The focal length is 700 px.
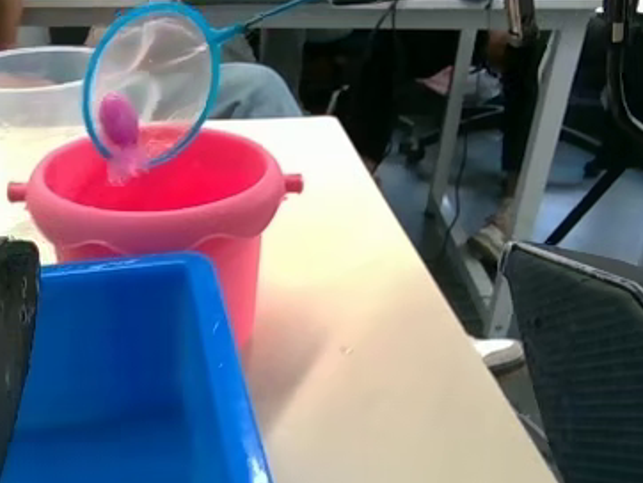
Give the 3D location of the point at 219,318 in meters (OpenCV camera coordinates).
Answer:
(-0.037, 0.027, 0.243)

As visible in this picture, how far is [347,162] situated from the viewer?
62.4 cm

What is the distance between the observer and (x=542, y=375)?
9.3cm

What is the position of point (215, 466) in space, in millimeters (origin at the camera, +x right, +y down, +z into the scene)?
(-33, 69, 208)

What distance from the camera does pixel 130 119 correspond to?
1.054 feet

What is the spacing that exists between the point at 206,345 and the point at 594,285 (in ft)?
0.547

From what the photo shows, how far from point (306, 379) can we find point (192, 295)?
113mm

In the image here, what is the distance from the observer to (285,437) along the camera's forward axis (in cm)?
31.2

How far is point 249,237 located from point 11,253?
0.223 m

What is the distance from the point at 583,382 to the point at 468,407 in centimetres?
27.5

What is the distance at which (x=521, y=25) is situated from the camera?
0.370 m

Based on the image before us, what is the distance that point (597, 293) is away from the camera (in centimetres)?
8.1

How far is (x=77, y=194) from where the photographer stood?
1.087 ft

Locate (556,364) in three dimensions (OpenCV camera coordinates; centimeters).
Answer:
(2.9, 1.5, 8.9)

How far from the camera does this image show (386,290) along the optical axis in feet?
1.437

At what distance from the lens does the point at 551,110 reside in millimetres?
1280
